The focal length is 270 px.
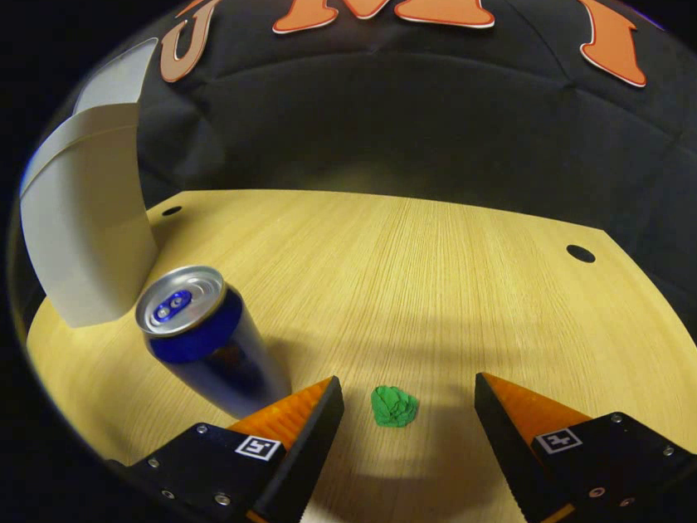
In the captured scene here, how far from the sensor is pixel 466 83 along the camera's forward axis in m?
0.287

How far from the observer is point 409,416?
0.487 feet

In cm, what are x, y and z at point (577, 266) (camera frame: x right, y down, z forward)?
(32.8, 0.5, 27.8)

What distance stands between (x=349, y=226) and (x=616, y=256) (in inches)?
18.91

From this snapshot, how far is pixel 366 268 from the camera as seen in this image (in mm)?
304

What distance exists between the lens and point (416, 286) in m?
0.273

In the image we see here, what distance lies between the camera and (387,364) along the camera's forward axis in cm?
19.5

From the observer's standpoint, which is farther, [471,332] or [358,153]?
[358,153]

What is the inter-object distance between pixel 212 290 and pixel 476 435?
193 mm

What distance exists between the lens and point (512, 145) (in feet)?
1.103

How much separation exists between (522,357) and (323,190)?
0.479m

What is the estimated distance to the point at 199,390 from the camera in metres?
0.115

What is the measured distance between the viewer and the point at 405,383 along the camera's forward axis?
17.7 centimetres

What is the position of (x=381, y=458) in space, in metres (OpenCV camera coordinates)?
(0.013, 0.145, 0.127)

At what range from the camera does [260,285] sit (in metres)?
0.288

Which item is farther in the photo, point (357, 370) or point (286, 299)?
point (286, 299)

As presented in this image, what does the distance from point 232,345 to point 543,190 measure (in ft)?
1.701

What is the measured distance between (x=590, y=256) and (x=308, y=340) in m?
0.437

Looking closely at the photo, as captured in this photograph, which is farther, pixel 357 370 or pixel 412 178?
pixel 412 178

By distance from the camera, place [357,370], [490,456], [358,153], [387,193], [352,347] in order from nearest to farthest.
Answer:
1. [490,456]
2. [357,370]
3. [352,347]
4. [358,153]
5. [387,193]

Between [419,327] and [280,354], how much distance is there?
125 millimetres

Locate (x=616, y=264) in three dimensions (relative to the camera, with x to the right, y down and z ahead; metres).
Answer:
(0.441, 0.001, 0.270)

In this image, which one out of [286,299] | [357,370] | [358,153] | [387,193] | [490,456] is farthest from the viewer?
[387,193]
